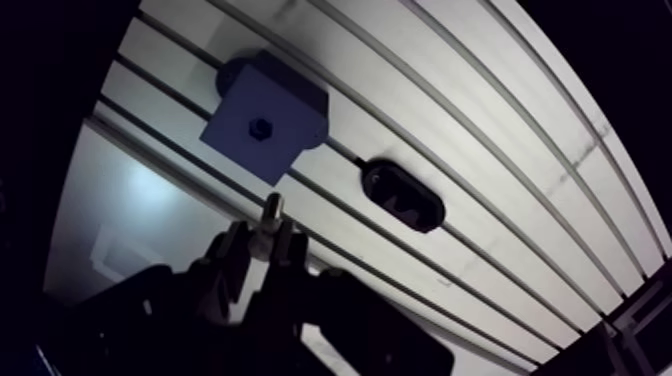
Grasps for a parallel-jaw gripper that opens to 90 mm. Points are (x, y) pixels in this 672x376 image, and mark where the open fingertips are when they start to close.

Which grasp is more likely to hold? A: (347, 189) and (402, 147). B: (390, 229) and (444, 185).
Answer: B

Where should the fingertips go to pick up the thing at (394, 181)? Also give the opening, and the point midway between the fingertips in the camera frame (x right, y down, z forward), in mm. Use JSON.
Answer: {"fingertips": [[385, 221], [434, 179]], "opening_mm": 69, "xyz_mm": [80, 3, 390]}

